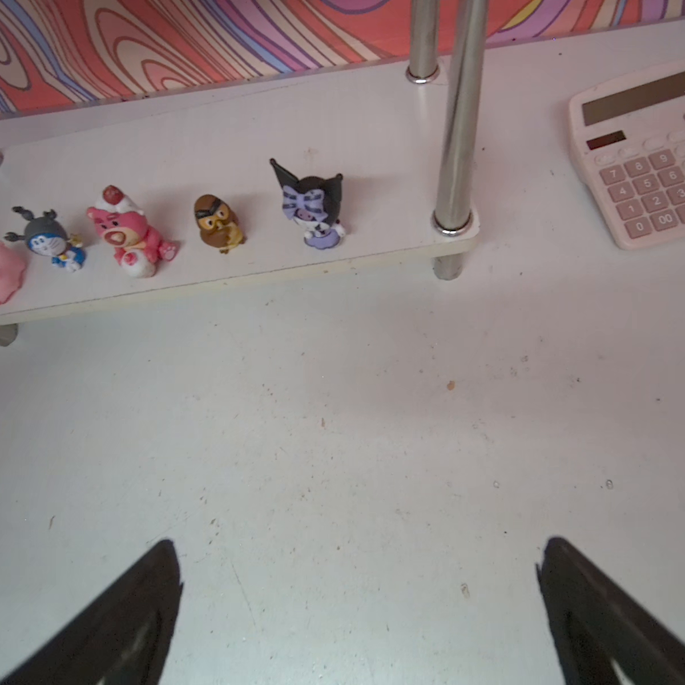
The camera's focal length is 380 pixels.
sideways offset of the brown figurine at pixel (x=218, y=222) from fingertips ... 10.8 cm left
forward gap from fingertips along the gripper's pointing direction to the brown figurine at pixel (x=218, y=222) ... 23.6 cm
